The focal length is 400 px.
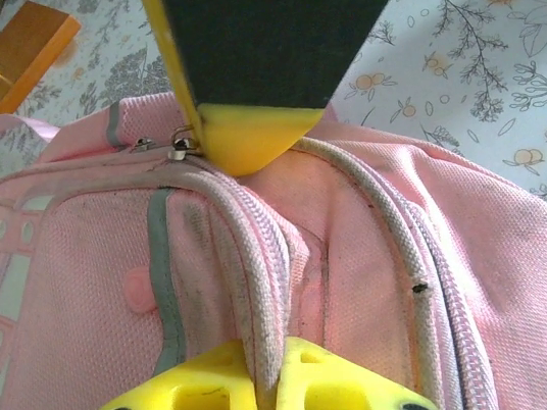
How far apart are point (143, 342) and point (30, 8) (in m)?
0.559

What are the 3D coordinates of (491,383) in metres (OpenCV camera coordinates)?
(0.049, 0.040, 0.089)

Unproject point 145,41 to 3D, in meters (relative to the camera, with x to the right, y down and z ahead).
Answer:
(-0.134, -0.171, 0.413)

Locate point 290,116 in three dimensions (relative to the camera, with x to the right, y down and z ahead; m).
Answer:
(0.004, -0.024, 0.107)

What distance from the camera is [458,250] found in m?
0.117

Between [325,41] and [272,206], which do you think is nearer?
[325,41]

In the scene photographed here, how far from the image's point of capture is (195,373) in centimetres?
7.4

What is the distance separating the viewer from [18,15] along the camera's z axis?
510 millimetres

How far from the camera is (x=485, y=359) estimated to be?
9.0 cm

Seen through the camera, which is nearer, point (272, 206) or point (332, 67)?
point (332, 67)

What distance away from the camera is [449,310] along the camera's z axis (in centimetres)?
9.4

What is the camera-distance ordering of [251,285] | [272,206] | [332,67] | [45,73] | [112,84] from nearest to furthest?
[251,285]
[332,67]
[272,206]
[112,84]
[45,73]

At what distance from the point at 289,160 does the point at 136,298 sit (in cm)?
6.6

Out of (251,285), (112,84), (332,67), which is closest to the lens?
(251,285)

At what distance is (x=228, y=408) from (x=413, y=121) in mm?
239

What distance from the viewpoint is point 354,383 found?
0.070 meters

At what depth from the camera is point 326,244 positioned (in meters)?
0.117

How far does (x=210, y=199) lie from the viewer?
103mm

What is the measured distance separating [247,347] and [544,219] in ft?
0.304

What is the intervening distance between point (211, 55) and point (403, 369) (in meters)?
0.085

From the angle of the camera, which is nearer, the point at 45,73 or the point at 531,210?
the point at 531,210

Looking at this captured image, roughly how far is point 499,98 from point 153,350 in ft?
0.808

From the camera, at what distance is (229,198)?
9.9 cm
